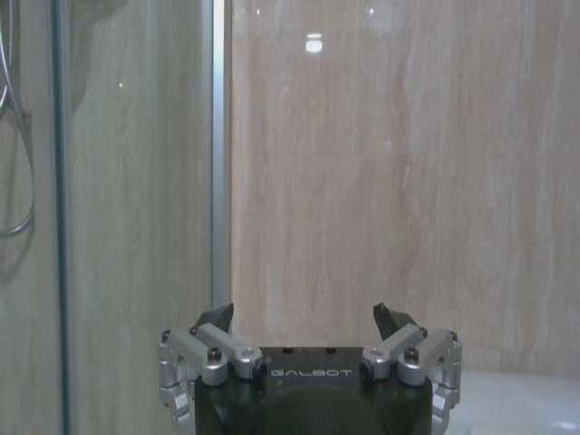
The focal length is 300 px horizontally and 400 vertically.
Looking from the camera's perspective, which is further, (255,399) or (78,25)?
(78,25)

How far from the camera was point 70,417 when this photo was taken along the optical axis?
2.089 feet

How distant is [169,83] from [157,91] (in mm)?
29

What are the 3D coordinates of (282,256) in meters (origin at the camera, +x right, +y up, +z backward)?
(-0.021, -0.047, -0.595)

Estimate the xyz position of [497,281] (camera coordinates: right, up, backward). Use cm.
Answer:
(40.5, -8.1, -57.6)

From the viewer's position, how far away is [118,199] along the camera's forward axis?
0.619 m

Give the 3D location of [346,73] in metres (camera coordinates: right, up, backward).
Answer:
(0.108, 0.228, -0.583)

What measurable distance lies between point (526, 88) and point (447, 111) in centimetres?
15.1

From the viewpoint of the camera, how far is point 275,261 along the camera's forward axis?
59.5cm

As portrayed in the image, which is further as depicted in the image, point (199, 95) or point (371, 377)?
point (199, 95)

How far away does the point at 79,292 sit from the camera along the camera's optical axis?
0.630m

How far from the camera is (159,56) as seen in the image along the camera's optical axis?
0.597 metres

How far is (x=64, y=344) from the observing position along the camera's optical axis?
637mm

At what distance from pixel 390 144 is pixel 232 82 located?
0.330 metres

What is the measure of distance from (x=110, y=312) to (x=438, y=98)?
0.753 m

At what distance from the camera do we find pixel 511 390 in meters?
0.473

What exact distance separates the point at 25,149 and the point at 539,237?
1.055m

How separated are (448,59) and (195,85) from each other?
19.60 inches

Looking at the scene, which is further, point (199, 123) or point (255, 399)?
point (199, 123)

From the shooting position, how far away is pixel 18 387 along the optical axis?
0.632 meters

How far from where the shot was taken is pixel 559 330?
22.29 inches
